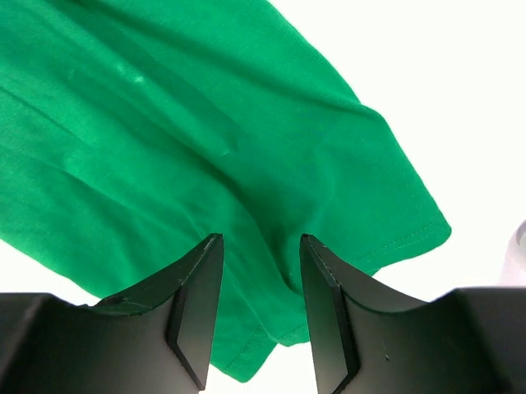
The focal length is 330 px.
Question: How far is it from the fingertips to the green cloth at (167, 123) in cm?
Answer: 6.8

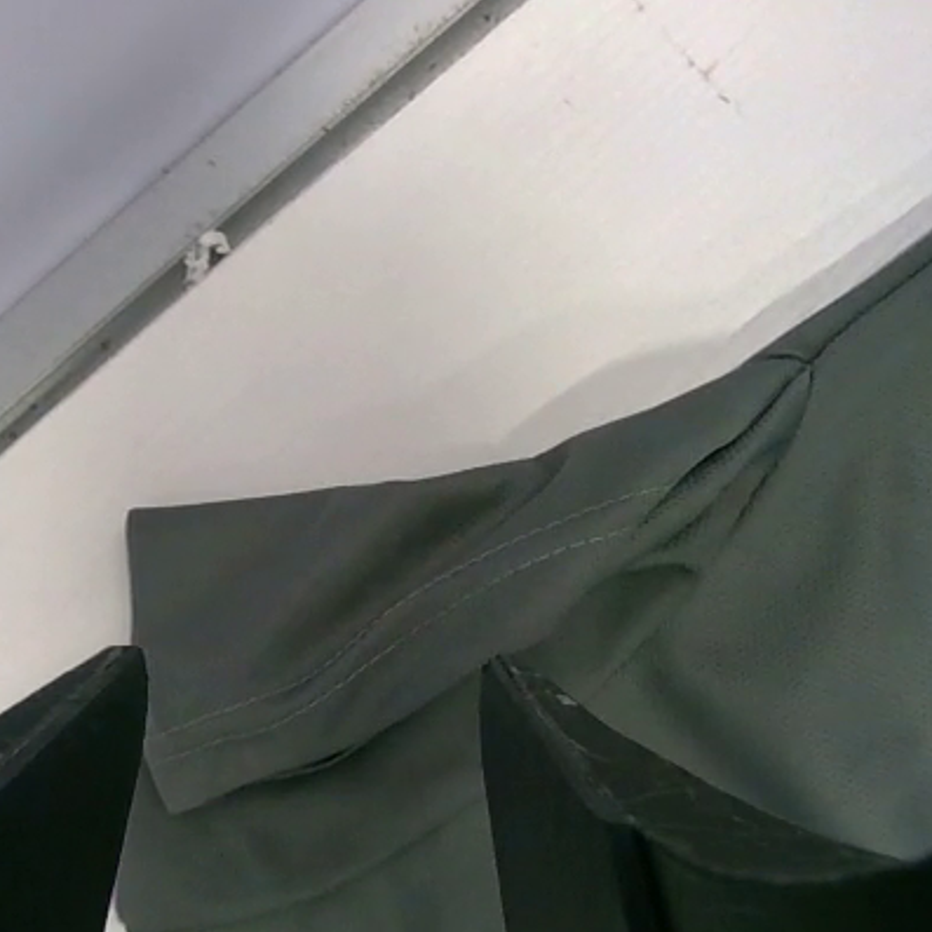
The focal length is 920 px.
Question: How far is it from the fingertips to the grey cloth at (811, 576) in cm?
Answer: 11.3

